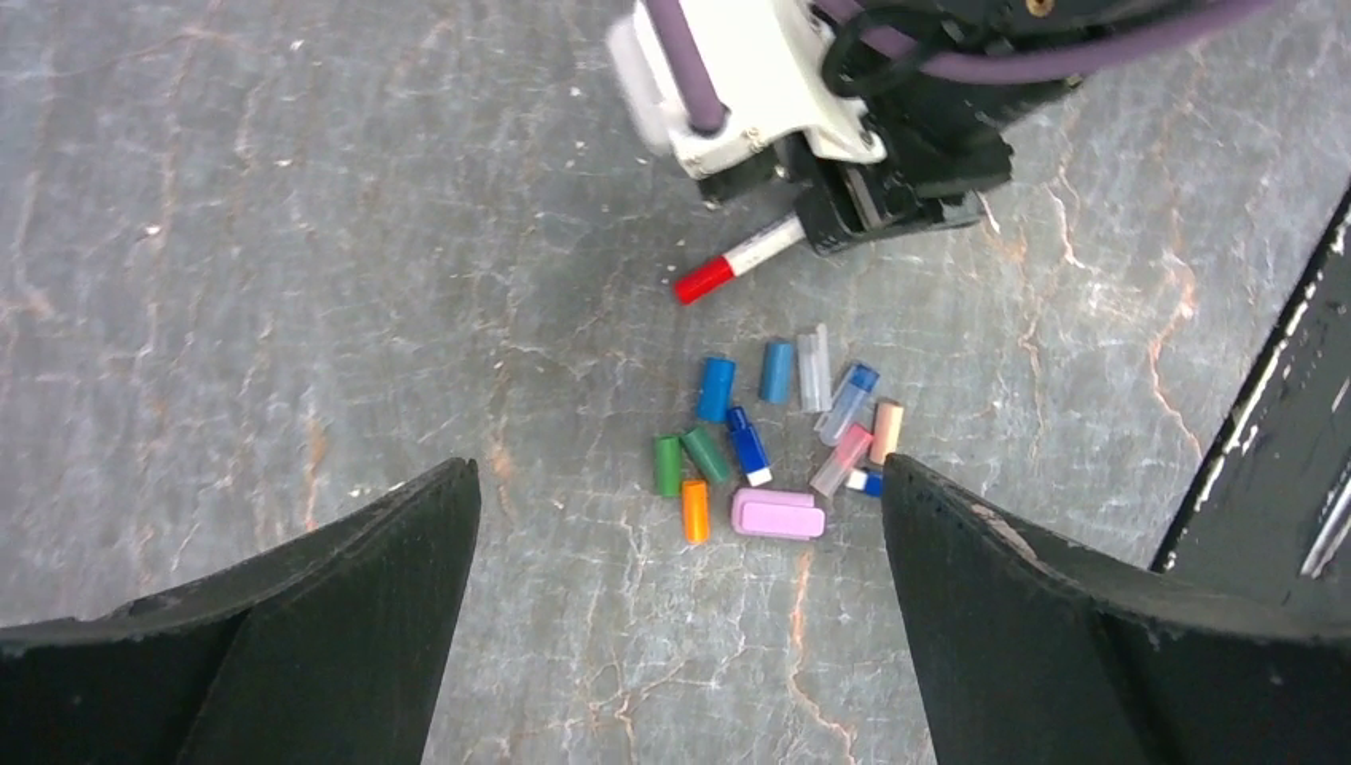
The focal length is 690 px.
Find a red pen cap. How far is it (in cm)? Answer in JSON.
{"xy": [711, 274], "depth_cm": 34.1}
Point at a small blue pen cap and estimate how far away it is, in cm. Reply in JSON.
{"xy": [776, 373], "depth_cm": 34.6}
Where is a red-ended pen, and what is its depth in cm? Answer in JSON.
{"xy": [757, 246], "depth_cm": 34.1}
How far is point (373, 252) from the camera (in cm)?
35.5
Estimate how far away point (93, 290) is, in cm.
36.1
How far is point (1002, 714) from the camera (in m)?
0.091
